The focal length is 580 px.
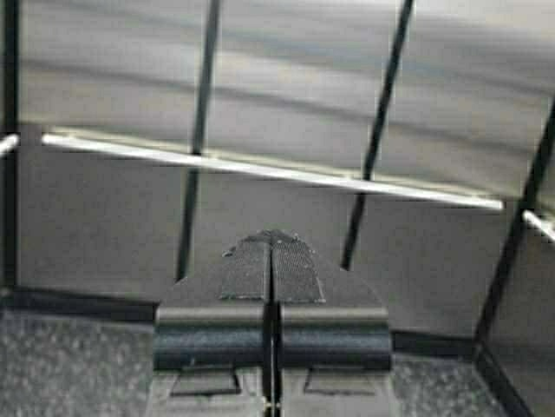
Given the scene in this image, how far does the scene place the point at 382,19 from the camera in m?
1.263

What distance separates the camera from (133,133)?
1.318 metres

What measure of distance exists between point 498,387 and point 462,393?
9.1cm

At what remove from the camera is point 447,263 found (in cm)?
149.7

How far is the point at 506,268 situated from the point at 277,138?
68.7 cm

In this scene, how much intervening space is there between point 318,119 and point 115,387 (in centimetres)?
76.2

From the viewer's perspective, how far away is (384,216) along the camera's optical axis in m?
1.437

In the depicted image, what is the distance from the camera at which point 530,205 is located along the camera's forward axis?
4.700 feet

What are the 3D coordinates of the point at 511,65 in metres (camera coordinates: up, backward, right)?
(0.362, -1.316, 0.530)

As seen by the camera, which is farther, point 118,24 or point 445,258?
point 445,258

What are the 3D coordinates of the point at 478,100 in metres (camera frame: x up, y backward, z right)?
(0.288, -1.343, 0.464)

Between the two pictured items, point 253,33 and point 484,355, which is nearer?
point 253,33

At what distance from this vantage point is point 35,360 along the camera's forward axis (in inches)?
52.11

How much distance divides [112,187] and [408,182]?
712 millimetres

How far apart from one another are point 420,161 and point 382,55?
269 mm

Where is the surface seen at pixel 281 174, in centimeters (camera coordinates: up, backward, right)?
(11.6, -133.9, 0.6)

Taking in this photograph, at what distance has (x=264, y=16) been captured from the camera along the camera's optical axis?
124.4 cm

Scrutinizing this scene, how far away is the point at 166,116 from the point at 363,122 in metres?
0.454

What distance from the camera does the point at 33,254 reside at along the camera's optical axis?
1.417 metres

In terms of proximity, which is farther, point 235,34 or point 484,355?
point 484,355

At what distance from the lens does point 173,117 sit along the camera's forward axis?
1.312 m
